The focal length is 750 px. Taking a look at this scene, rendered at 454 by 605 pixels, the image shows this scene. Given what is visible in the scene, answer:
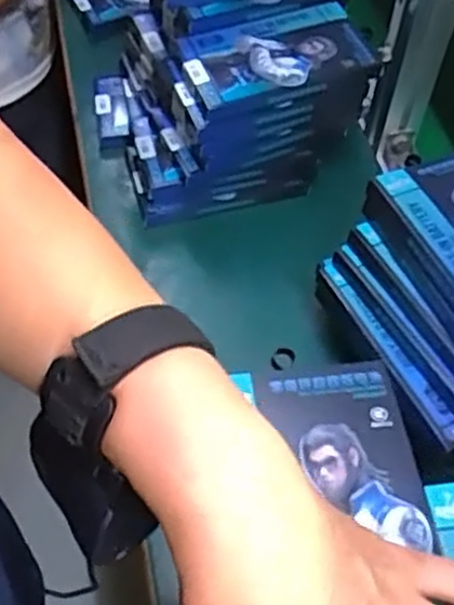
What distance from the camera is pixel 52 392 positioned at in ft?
0.97

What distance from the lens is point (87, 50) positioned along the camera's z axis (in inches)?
34.25

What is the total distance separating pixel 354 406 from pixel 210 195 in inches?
15.03

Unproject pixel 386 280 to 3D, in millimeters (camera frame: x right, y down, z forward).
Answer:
(115, -17, 550)

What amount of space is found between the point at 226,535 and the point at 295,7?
0.55m

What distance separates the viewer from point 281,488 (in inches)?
10.86

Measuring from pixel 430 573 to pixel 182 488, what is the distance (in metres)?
0.11

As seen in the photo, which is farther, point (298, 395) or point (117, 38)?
point (117, 38)

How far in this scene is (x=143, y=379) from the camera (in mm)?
282

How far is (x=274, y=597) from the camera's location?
0.26 meters

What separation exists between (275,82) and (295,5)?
9.9cm

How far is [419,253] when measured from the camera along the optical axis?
0.52 meters

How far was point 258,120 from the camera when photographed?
2.138 feet

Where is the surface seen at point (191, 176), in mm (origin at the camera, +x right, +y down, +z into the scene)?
(-32, -114, 668)

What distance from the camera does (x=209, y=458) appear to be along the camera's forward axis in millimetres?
268

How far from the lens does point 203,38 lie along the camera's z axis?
0.65m

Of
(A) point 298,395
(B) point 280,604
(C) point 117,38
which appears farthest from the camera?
(C) point 117,38

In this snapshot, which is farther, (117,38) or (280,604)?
(117,38)

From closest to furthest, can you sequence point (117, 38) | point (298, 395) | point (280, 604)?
point (280, 604), point (298, 395), point (117, 38)

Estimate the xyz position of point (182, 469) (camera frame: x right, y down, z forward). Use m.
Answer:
(-0.016, 0.058, 0.263)

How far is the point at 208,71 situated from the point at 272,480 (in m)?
0.46

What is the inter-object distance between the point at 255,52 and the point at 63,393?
0.44 meters
